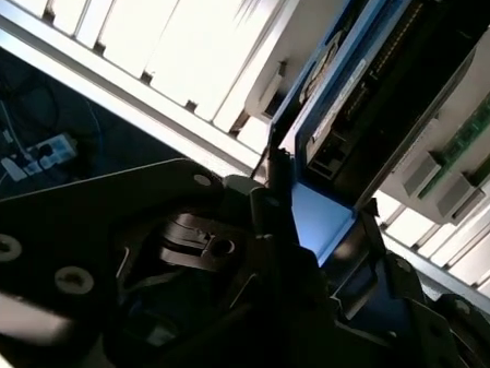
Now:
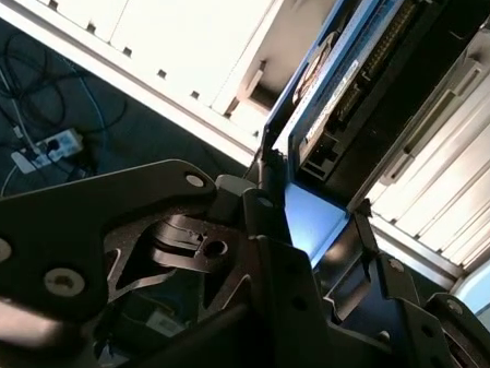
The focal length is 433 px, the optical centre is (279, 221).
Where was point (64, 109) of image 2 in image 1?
[58, 111]
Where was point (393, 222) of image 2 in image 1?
[445, 268]
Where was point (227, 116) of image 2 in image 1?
[233, 134]
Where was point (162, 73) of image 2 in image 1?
[146, 76]
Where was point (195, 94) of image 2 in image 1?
[192, 105]
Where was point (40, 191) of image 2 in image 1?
on the gripper
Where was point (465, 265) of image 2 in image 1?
out of view
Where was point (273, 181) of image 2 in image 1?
moved
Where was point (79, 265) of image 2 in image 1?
on the gripper
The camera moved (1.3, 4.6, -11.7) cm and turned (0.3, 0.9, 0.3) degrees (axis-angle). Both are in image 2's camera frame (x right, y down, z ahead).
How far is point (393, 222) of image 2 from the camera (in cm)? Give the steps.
Same point in image 1: (445, 268)
Lens distortion: small
Without the rotation = (445, 268) rotated by (-0.3, -0.9, -0.3) degrees = (438, 269)
Disparity in y = 269 - 222 = 47 px
Pixels from centre = 269 - 221 = 48 px
Depth = (focal length * move down - pixels from centre * move ahead) / disparity = (433 * 4.6 - 48 * (-11.7)) / 47 = (1991.8 - (-561.6)) / 47 = 2553.4 / 47 = 54.3 cm
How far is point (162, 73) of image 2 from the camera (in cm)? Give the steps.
Same point in image 1: (146, 76)
Lens distortion: small
Without the rotation = (146, 76) rotated by (-0.3, -0.9, -0.3) degrees = (138, 79)
Disparity in x = 138 - 162 = -24 px
Pixels from centre = 138 - 279 = -141 px
Depth = (focal length * move right - pixels from centre * move ahead) / disparity = (433 * 1.3 - (-141) * (-11.7)) / (-24) = (562.9 - 1649.7) / (-24) = -1086.8 / (-24) = 45.3 cm
